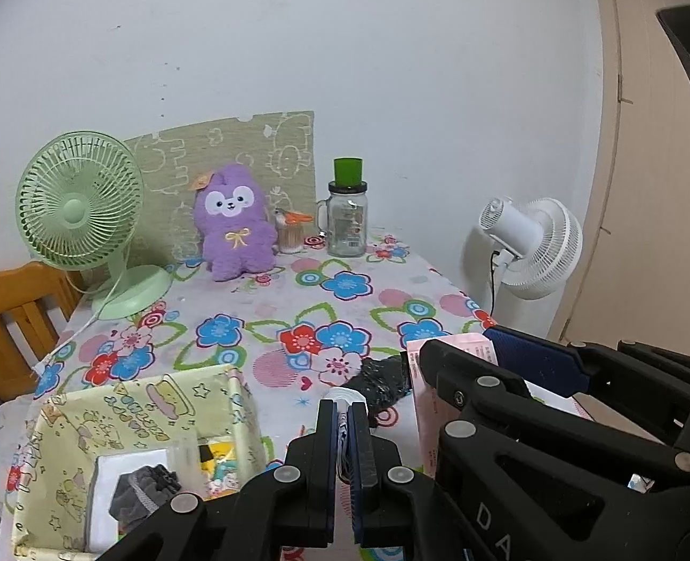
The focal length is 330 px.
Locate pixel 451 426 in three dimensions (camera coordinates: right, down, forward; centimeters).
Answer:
(2.6, 3.5, 7.0)

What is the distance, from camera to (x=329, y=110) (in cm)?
63.0

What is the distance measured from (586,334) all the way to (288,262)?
1223 mm

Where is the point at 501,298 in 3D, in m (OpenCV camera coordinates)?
(0.582, 0.055, 1.124)

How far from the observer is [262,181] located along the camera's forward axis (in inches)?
25.65

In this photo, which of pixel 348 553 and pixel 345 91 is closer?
pixel 348 553

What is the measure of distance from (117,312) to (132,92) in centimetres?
42.5

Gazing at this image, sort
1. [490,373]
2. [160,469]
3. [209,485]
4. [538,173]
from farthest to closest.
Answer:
[538,173] → [209,485] → [160,469] → [490,373]

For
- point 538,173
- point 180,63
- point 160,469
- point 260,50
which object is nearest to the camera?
point 160,469

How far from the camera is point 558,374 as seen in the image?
10.5 centimetres

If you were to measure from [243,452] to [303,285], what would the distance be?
0.384 meters

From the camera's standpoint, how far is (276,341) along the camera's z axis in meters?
0.419

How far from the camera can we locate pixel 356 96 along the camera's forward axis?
0.633 m

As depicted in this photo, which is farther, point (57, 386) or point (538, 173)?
point (538, 173)

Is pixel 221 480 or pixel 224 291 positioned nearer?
pixel 221 480

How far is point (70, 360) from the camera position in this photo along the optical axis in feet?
1.210

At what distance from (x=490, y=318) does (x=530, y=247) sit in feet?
1.319

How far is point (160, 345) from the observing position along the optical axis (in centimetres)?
40.9

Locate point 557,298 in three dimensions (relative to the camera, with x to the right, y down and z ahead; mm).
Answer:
(937, 48, 1230)

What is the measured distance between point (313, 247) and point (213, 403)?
18.61 inches

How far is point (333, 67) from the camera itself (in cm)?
58.6

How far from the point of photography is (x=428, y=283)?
553 mm

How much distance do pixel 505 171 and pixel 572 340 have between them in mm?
818
